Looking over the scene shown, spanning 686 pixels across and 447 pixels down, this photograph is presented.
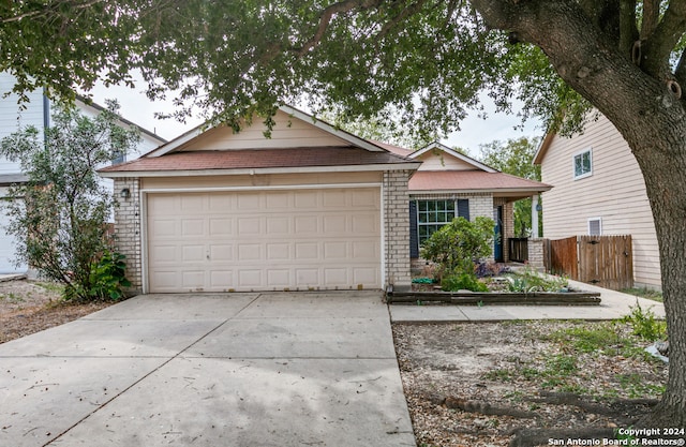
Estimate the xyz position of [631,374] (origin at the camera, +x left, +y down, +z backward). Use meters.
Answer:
(-3.02, 1.58, -4.08)

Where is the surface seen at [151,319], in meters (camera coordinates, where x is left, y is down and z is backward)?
(3.34, 1.68, -6.82)

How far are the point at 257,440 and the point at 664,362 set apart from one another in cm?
446

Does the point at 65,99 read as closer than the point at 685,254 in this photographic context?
No

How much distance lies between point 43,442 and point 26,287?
1059 cm

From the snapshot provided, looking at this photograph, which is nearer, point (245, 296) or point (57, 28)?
point (57, 28)

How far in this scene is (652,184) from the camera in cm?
273

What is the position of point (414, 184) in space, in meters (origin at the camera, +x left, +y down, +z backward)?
(-2.39, -1.29, -13.10)

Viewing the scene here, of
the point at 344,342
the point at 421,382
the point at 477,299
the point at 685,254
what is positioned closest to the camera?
the point at 685,254

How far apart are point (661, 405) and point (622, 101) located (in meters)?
2.16

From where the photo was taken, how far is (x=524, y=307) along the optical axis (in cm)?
760

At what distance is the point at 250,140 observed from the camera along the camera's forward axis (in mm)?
9758

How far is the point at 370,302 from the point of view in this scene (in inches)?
312

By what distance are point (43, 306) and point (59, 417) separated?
671 centimetres

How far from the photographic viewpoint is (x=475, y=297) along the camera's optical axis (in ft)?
25.8

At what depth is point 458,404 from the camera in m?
3.46

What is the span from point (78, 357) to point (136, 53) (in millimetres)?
4039

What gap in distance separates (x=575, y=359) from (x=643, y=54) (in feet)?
11.0

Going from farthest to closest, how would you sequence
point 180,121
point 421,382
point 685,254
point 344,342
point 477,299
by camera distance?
1. point 477,299
2. point 180,121
3. point 344,342
4. point 421,382
5. point 685,254

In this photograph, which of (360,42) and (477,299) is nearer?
(360,42)

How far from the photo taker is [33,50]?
4.48 meters

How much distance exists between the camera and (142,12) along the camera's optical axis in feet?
15.2

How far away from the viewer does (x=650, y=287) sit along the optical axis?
10.9m
